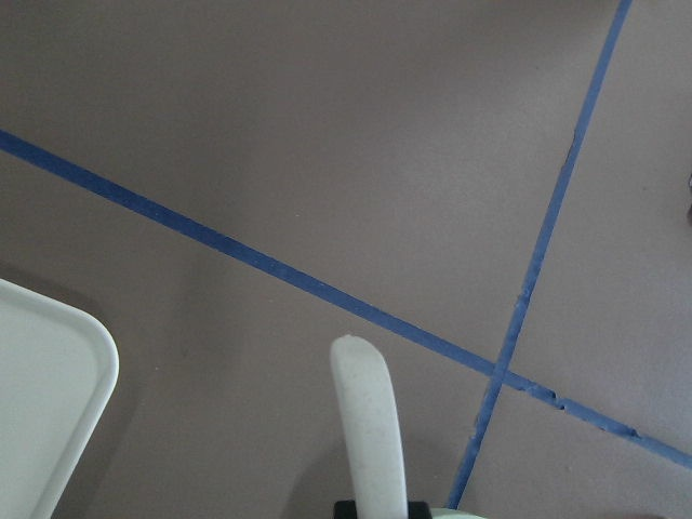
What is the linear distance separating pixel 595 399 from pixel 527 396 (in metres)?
0.060

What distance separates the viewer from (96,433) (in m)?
0.272

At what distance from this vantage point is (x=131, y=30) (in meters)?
0.294

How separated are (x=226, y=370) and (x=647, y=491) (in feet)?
1.084

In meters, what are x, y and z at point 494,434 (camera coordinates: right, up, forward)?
(0.102, -0.118, 0.345)

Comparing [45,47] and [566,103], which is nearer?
[45,47]

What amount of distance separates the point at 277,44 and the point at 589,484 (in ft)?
1.234

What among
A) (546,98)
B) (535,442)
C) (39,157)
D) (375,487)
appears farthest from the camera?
(546,98)

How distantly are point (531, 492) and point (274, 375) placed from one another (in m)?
0.201

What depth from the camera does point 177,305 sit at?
0.952ft

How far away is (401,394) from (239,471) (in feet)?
0.361

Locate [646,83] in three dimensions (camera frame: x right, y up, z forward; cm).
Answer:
(24.8, 14.8, 41.4)

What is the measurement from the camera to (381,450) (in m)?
0.139

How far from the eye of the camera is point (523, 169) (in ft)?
1.215

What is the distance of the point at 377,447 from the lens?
139 mm

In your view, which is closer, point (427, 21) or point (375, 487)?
point (375, 487)

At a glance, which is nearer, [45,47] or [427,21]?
[45,47]

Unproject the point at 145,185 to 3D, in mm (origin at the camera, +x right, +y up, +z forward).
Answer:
(-116, 44, 290)

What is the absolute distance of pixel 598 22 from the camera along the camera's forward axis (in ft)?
1.324

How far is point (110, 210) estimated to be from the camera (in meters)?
0.283

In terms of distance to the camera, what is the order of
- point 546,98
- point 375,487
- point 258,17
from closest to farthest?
point 375,487
point 258,17
point 546,98

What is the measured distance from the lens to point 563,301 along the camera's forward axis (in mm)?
371

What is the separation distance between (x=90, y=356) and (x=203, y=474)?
0.092 meters
